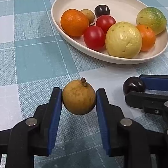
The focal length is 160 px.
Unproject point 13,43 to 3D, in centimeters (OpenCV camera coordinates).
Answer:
(-9.9, -5.2, 19.4)

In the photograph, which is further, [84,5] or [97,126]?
[84,5]

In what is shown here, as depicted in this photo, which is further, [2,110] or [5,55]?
[5,55]

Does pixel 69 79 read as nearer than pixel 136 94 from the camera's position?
No

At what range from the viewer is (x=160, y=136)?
78mm

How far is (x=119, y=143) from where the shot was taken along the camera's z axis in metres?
0.076

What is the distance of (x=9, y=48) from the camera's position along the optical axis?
0.189 metres

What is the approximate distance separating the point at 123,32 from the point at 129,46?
1.7 centimetres

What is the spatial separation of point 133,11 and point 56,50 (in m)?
0.184

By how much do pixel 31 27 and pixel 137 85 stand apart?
177mm

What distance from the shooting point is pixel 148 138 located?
78 mm

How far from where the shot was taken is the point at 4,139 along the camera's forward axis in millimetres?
74

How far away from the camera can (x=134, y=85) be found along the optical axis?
0.163 m

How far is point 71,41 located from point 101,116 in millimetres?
108

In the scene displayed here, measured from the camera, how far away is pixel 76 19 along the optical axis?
0.186 meters

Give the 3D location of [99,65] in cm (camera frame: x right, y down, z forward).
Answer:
(2.0, -2.3, 19.8)

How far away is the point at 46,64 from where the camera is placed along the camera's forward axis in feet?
0.609
